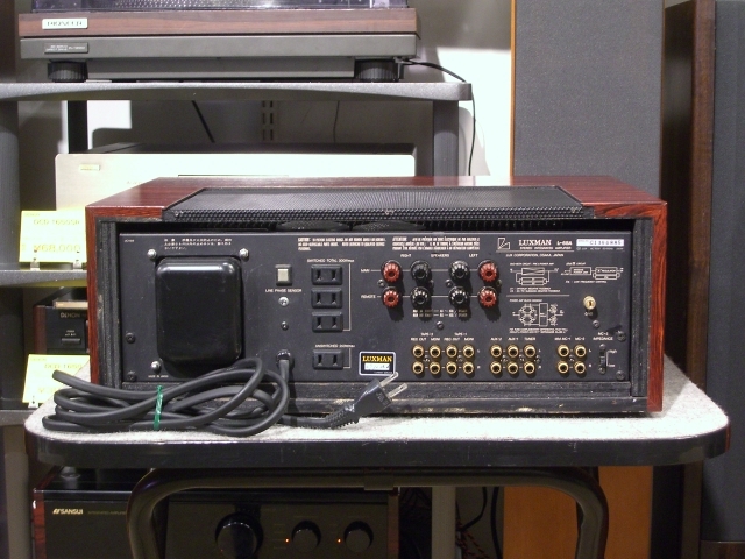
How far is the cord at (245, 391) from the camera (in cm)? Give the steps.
Endpoints: (53, 396), (396, 396)
Actual span ≈ 28.7 cm
Span in the image = 396 - 53 = 343 px
Focal length ≈ 1460 px
Distance from the camera = focal length × actual span / span in the image = 1460 × 28.7 / 343 = 122.2 cm
